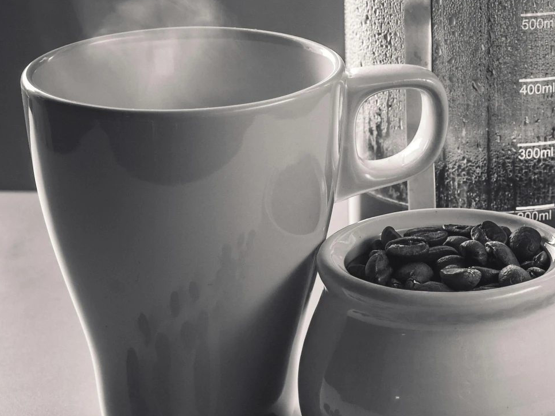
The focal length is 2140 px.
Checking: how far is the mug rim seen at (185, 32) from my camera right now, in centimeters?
61.7
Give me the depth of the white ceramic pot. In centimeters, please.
53.8
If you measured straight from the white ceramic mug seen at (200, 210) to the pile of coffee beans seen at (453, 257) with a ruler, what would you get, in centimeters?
6.8
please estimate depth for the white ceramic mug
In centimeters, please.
54.5
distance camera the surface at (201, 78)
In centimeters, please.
62.1
